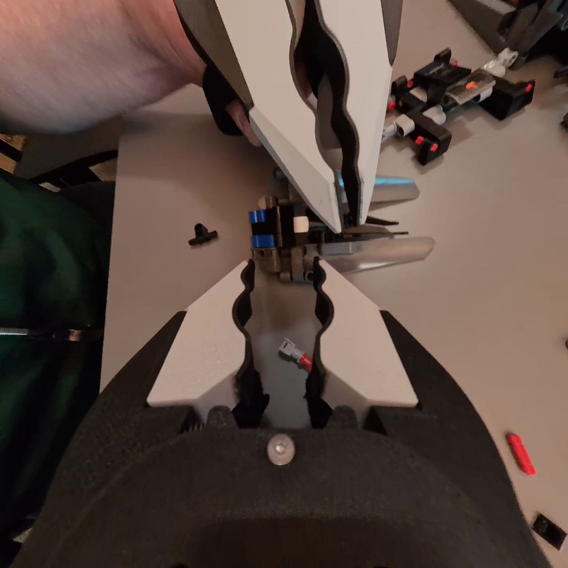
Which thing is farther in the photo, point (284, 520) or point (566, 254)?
point (566, 254)

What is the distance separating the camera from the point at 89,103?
220 mm

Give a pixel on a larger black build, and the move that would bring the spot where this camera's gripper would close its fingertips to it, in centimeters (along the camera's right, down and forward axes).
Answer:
(461, 98), offset (10.7, -9.8, -0.8)

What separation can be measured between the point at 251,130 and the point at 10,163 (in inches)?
81.19

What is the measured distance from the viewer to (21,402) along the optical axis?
0.158 meters

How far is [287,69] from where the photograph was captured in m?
0.094

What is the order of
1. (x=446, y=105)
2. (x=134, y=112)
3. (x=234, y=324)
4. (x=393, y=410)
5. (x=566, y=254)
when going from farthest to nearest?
1. (x=134, y=112)
2. (x=446, y=105)
3. (x=566, y=254)
4. (x=234, y=324)
5. (x=393, y=410)

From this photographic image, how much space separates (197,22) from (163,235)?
0.479ft

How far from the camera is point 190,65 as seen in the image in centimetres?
15.4

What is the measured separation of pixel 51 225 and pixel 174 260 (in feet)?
0.383

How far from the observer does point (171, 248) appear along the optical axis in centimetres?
19.8

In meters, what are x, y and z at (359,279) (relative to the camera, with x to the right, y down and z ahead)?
(0.049, -0.003, 0.154)

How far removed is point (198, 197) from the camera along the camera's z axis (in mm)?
206

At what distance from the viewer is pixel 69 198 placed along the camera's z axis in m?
0.349

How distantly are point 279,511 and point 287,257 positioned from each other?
12.7cm

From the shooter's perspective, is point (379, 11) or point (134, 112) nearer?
point (379, 11)

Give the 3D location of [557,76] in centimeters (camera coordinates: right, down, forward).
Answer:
(16.6, -12.5, 14.4)

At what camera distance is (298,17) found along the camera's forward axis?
0.354 feet
